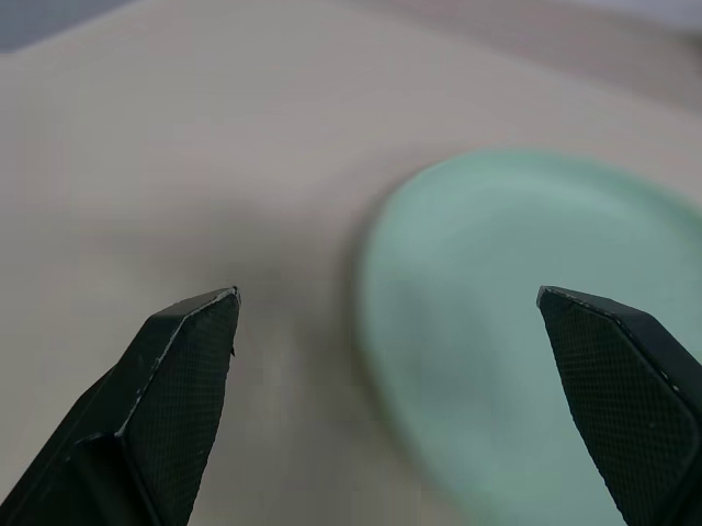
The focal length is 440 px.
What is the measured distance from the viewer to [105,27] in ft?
0.811

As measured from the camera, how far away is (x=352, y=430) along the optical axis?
129mm

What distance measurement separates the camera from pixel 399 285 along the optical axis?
0.165 m

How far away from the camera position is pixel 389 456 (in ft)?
0.415

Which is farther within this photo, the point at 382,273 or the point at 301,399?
the point at 382,273

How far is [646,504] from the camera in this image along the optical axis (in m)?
0.066

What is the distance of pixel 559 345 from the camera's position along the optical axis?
95 mm

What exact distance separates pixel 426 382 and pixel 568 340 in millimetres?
58

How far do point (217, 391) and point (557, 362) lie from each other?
7.3cm

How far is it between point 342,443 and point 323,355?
0.094 ft

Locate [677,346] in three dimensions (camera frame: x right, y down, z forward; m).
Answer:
(0.052, 0.013, 0.069)

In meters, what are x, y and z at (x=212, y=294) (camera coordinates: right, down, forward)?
(-0.030, 0.006, 0.093)

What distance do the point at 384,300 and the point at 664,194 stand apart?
0.172 meters

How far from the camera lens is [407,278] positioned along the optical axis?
16.8 centimetres

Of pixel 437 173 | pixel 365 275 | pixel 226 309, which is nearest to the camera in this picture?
pixel 226 309

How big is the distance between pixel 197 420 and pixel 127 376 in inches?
0.68

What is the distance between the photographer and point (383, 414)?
0.440 feet

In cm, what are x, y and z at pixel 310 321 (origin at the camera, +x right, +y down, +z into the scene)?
(-1.4, 2.0, 14.9)

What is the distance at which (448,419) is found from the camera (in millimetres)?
133

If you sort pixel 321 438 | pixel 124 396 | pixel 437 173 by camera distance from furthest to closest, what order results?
pixel 437 173 → pixel 321 438 → pixel 124 396

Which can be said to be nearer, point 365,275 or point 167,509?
point 167,509

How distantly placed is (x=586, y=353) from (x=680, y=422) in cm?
2.4

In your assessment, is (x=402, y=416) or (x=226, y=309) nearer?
(x=226, y=309)
